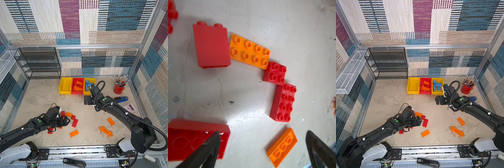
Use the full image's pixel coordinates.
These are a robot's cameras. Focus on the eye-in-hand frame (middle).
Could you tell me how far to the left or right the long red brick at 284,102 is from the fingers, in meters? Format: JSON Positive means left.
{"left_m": -0.040}
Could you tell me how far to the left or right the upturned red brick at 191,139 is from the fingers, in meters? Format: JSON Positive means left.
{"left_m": 0.076}
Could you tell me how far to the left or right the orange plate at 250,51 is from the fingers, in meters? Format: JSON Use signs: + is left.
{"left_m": 0.017}
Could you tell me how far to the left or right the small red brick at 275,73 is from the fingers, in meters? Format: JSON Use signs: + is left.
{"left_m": -0.021}
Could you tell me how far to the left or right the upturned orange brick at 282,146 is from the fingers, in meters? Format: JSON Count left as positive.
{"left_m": -0.038}
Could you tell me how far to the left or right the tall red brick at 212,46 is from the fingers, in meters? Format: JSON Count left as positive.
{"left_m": 0.051}
